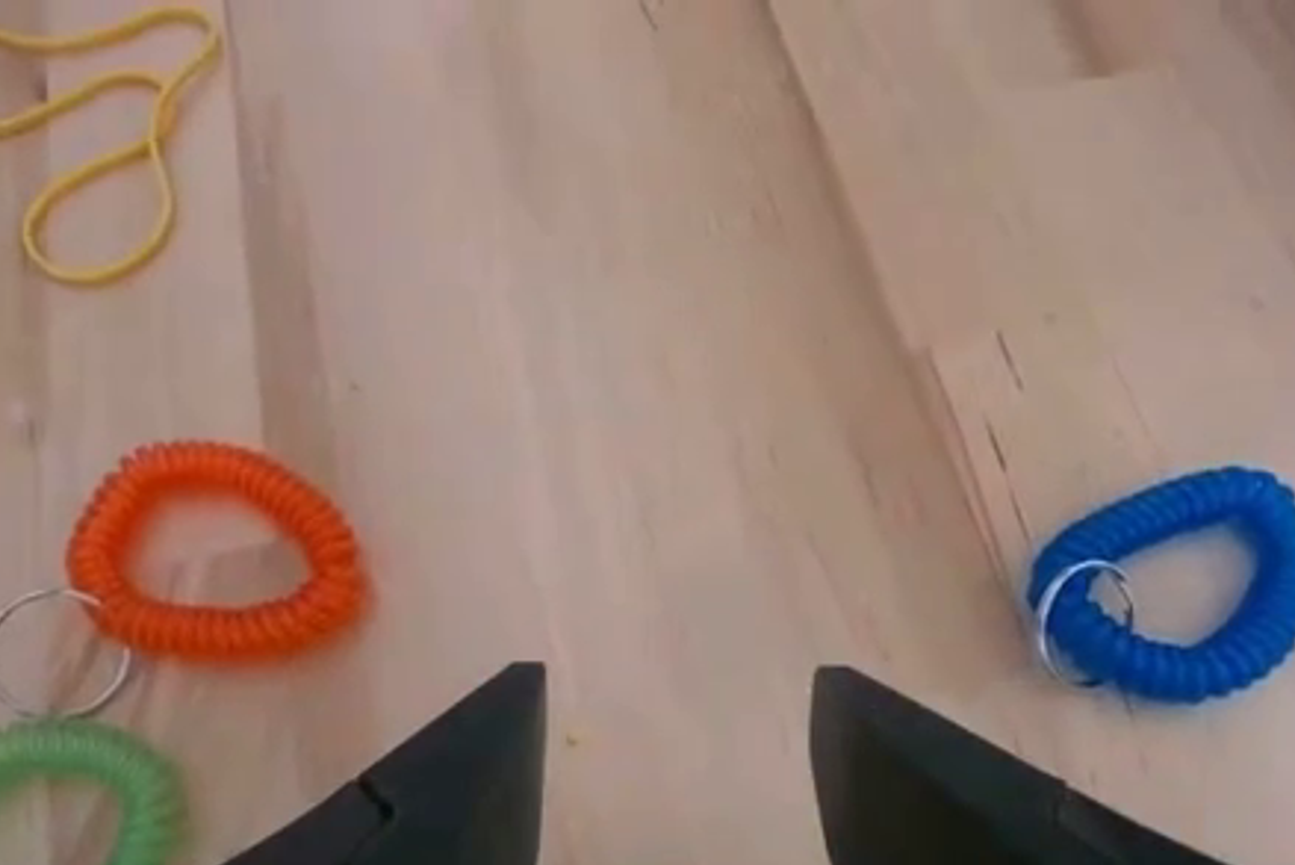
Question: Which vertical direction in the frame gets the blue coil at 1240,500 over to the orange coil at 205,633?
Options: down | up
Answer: down

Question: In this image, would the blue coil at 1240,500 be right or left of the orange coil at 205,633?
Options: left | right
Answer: right

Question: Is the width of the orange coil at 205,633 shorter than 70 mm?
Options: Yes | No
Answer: Yes

